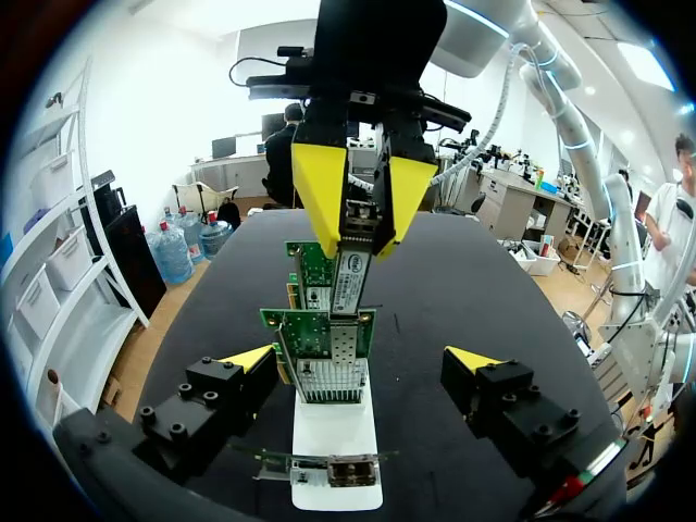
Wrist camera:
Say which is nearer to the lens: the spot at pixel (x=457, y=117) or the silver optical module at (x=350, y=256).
the silver optical module at (x=350, y=256)

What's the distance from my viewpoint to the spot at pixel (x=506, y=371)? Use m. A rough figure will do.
0.06 metres

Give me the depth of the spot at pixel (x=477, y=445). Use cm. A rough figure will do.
16 centimetres

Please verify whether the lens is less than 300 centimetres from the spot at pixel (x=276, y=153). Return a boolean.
true

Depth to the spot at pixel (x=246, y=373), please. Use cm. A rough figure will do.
7 centimetres

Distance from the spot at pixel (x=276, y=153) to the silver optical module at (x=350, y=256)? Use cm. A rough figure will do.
175 centimetres

